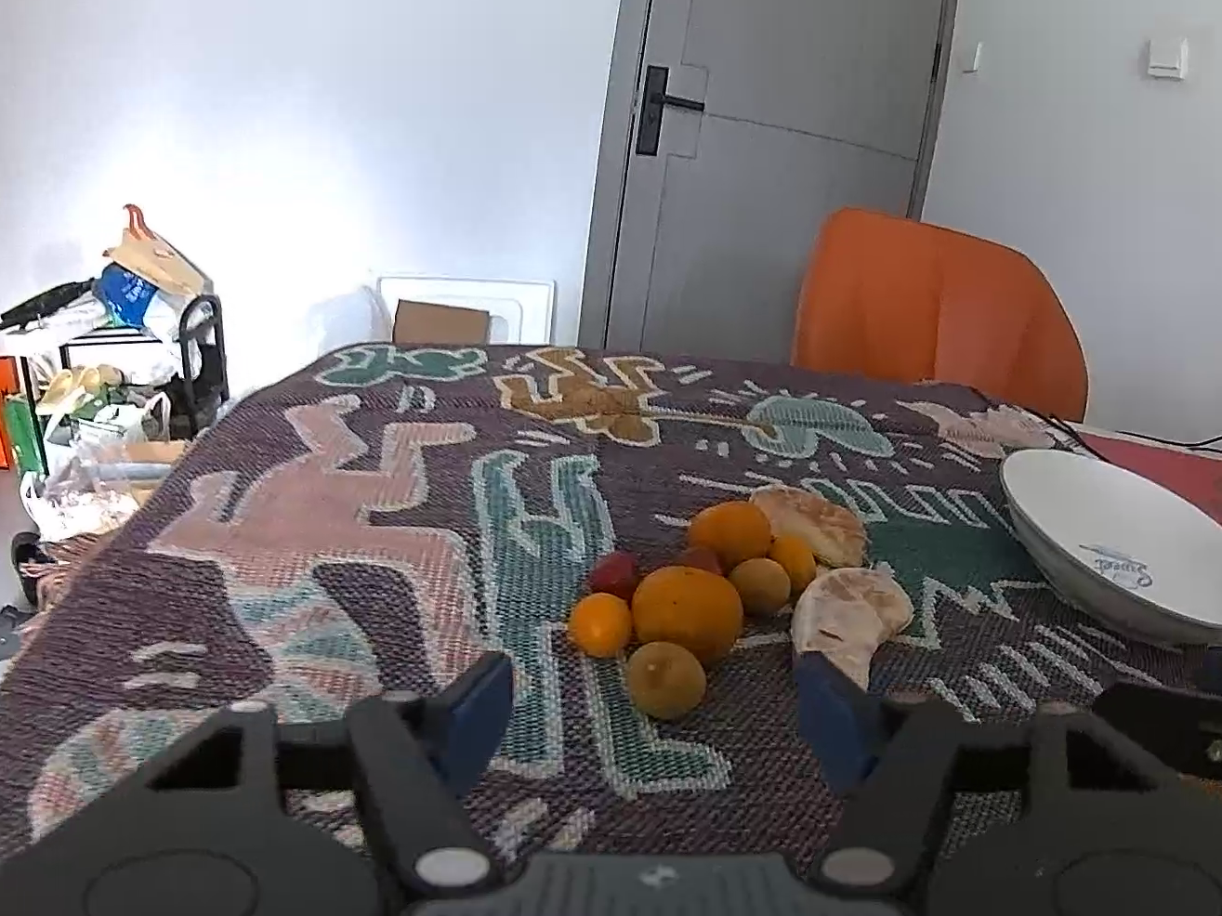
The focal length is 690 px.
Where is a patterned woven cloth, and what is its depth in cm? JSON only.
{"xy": [387, 515], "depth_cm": 32.0}
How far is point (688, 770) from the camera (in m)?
0.22
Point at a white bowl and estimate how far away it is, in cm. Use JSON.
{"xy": [1126, 548], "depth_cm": 39.4}
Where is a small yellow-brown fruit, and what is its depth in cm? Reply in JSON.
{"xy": [666, 678], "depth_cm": 23.2}
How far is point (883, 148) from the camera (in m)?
1.63
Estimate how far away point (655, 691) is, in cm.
23.1
